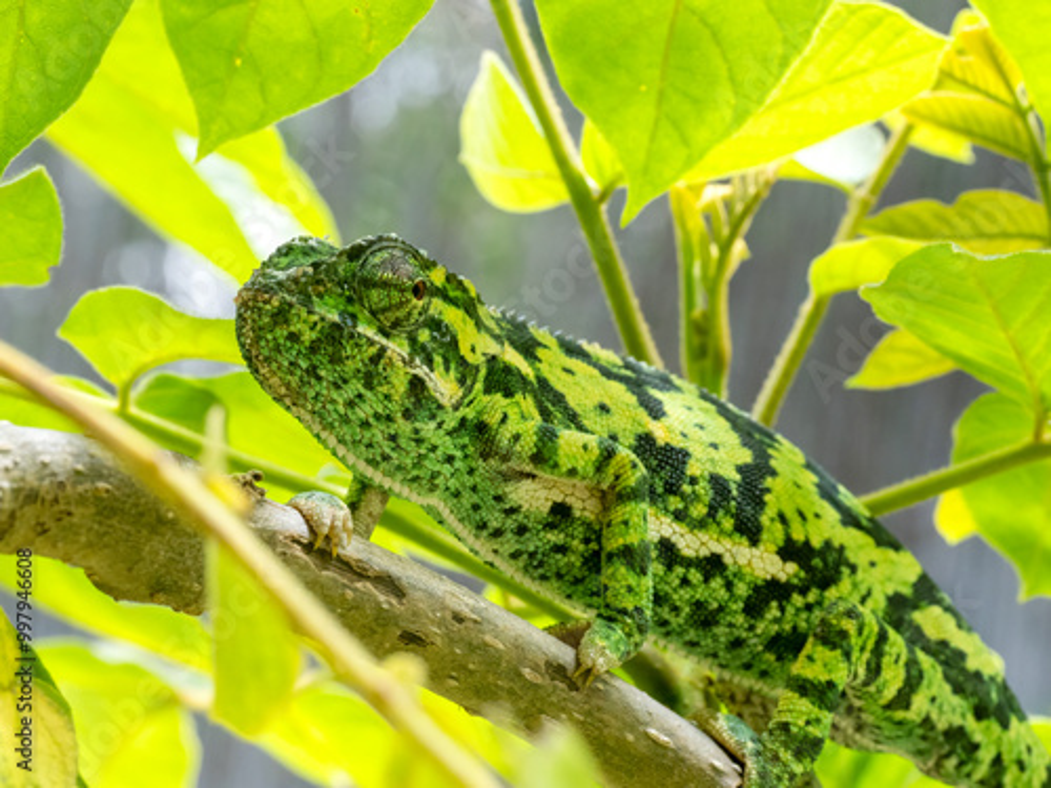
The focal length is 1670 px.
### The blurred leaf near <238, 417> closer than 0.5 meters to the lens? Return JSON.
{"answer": true}

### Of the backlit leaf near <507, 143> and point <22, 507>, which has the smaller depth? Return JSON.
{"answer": "point <22, 507>"}

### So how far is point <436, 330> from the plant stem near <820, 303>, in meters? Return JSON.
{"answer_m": 0.063}

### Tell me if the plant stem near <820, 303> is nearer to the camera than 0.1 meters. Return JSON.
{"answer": false}

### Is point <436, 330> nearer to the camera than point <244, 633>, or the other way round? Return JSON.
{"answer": "point <244, 633>"}

